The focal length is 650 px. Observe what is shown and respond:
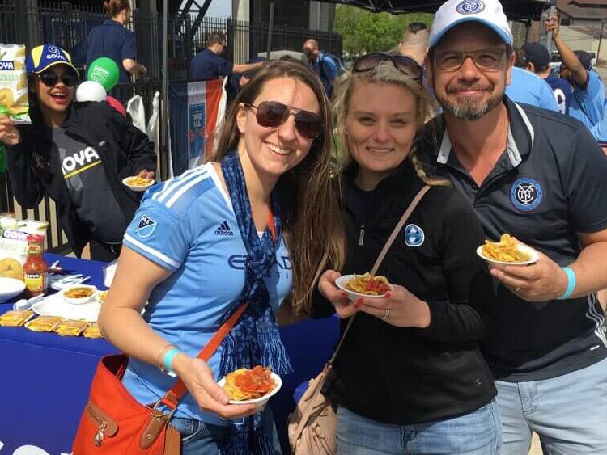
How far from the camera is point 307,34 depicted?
24.8 meters

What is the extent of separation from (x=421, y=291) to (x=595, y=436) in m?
0.80

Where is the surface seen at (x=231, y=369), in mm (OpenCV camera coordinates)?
(-195, 387, 1760)

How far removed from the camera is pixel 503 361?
6.79ft

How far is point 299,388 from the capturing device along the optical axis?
2306 mm

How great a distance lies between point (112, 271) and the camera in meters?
2.69

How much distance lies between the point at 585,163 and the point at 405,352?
2.59ft

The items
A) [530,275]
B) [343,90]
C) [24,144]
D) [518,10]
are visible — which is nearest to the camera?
[530,275]

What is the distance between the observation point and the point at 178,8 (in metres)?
30.0

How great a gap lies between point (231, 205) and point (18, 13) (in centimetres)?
1531

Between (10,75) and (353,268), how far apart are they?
6.70ft

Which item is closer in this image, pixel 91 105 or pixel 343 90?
pixel 343 90

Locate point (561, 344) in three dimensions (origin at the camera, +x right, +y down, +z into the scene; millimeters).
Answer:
(828, 377, 2072)

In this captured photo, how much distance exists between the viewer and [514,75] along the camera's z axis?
479 centimetres

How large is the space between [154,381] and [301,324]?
977 millimetres

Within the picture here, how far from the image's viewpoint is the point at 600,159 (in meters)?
1.96

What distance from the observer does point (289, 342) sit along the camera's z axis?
2.53 m

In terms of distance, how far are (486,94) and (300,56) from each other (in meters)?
14.6

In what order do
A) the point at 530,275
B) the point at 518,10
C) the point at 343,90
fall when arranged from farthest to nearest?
the point at 518,10 > the point at 343,90 > the point at 530,275

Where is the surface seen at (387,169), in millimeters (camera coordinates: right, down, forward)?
(248, -172, 1909)

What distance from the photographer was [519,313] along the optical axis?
6.63ft

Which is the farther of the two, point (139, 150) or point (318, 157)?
point (139, 150)

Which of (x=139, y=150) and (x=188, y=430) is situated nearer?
(x=188, y=430)
